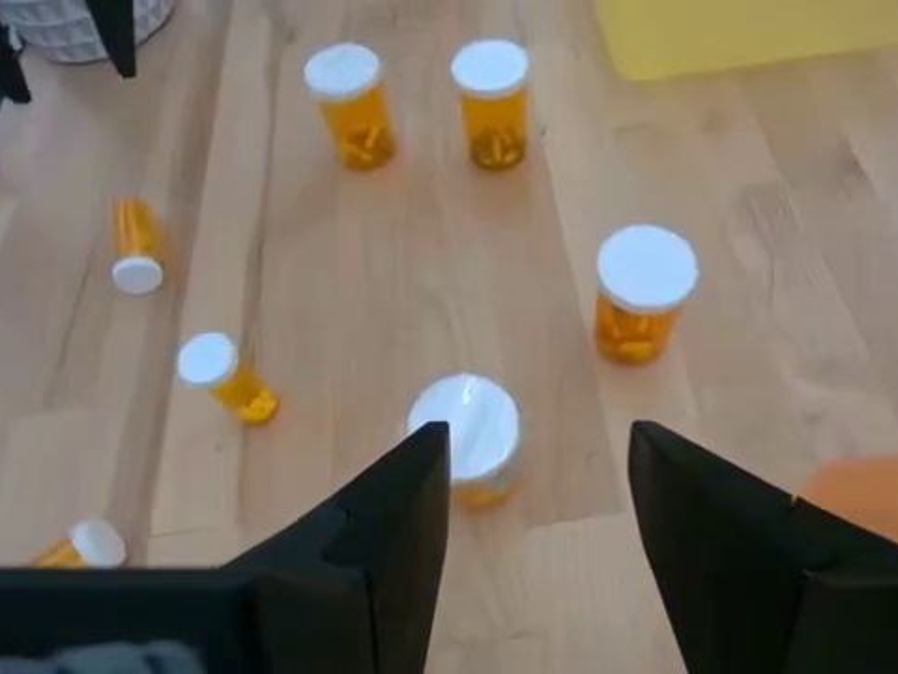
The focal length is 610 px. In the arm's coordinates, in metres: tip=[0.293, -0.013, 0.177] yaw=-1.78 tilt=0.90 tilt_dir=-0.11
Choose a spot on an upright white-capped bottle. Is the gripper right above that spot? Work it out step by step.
Upright white-capped bottle: at (466, 435)
Where the gripper would land: (554, 593)
Error right in the picture ≈ -0.030 m
Error up in the picture ≈ 0.050 m
Picture right, in the arm's axes = (cos(yaw), sin(yaw)) = (cos(-1.78), sin(-1.78)) = (-0.208, -0.978)
Picture up, in the arm's axes = (-sin(yaw), cos(yaw)) = (0.978, -0.208)
Move = error right · picture right + error up · picture up = -0.030 · (-0.208, -0.978) + 0.050 · (0.978, -0.208) = (0.055, 0.019) m
Target = tip + move = (0.293, -0.013) + (0.055, 0.019) = (0.348, 0.006) m
Length of the move = √(0.055² + 0.019²) = 0.058 m
Lined up (within 0.02 m)? 0.058 ≥ 0.02, so no
